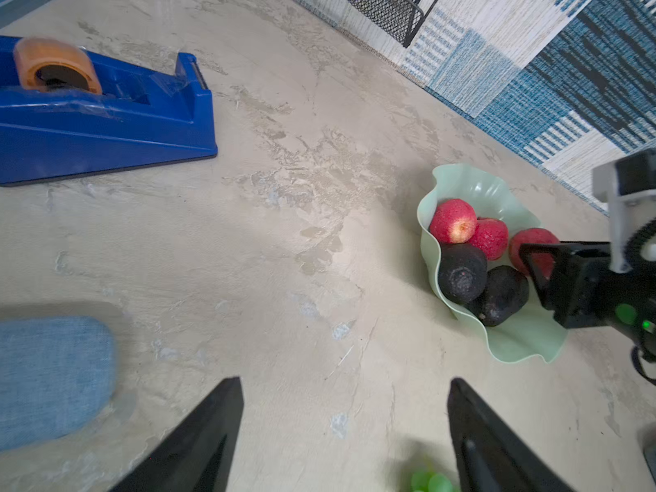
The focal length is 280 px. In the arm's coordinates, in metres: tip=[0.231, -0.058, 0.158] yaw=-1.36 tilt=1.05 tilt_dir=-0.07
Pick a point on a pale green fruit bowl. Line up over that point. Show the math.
Pale green fruit bowl: pixel (528, 335)
Spot straight below the gripper: (255, 404)
Error right in the picture ≈ 0.280 m
Error up in the picture ≈ 0.060 m
Picture right, in the arm's axes = (cos(yaw), sin(yaw)) = (cos(-1.36), sin(-1.36)) = (0.209, -0.978)
Picture up, in the arm's axes = (-sin(yaw), cos(yaw)) = (0.978, 0.209)
Move = error right * picture right + error up * picture up = 0.280 * (0.209, -0.978) + 0.060 * (0.978, 0.209) = (0.117, -0.261) m
Target = tip + move = (0.231, -0.058) + (0.117, -0.261) = (0.348, -0.319) m
Length of the move = sqrt(0.117^2 + (-0.261)^2) = 0.286 m
Lined up before moving (within 0.02 m)? 0.286 >= 0.02, so no
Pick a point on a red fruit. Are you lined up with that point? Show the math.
Red fruit: pixel (452, 228)
Spot straight below the gripper: (255, 404)
Error right in the picture ≈ 0.190 m
Error up in the picture ≈ 0.166 m
Picture right, in the arm's axes = (cos(yaw), sin(yaw)) = (cos(-1.36), sin(-1.36)) = (0.209, -0.978)
Picture up, in the arm's axes = (-sin(yaw), cos(yaw)) = (0.978, 0.209)
Move = error right * picture right + error up * picture up = 0.190 * (0.209, -0.978) + 0.166 * (0.978, 0.209) = (0.202, -0.151) m
Target = tip + move = (0.231, -0.058) + (0.202, -0.151) = (0.433, -0.209) m
Length of the move = sqrt(0.202^2 + (-0.151)^2) = 0.252 m
Lined up (within 0.02 m)? 0.252 >= 0.02, so no
